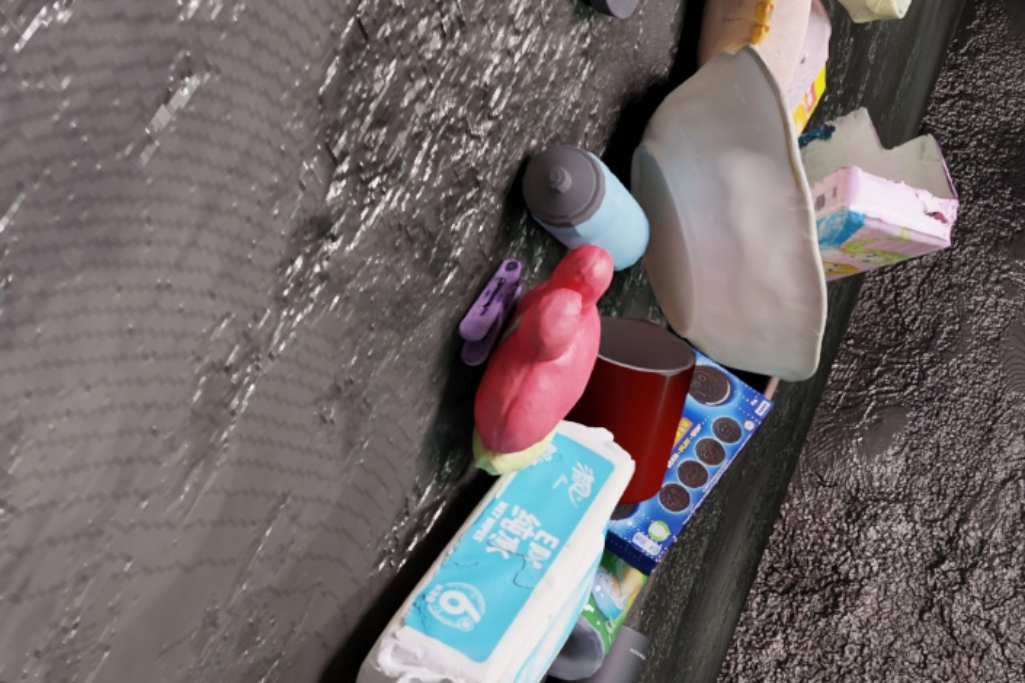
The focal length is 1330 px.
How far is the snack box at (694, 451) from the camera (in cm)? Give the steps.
Edges: (737, 375), (626, 563)
Real size ~ 13.8 cm
Size in pixels = sqrt((737 - 626)**2 + (563 - 375)**2) = 218 px
Depth = focal length * real size / size in pixels = 1330 * 13.8 / 218 = 84.2 cm
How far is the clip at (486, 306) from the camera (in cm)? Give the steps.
Edges: (515, 259), (462, 363)
Real size ~ 5.2 cm
Size in pixels = sqrt((515 - 462)**2 + (363 - 259)**2) = 117 px
Depth = focal length * real size / size in pixels = 1330 * 5.2 / 117 = 59.1 cm
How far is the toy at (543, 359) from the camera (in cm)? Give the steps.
Edges: (606, 252), (482, 470)
Real size ~ 11.5 cm
Size in pixels = sqrt((606 - 482)**2 + (470 - 252)**2) = 251 px
Depth = focal length * real size / size in pixels = 1330 * 11.5 / 251 = 60.9 cm
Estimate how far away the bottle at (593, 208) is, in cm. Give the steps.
Edges: (532, 155), (637, 261)
Real size ~ 7.1 cm
Size in pixels = sqrt((637 - 532)**2 + (261 - 155)**2) = 149 px
Depth = focal length * real size / size in pixels = 1330 * 7.1 / 149 = 63.4 cm
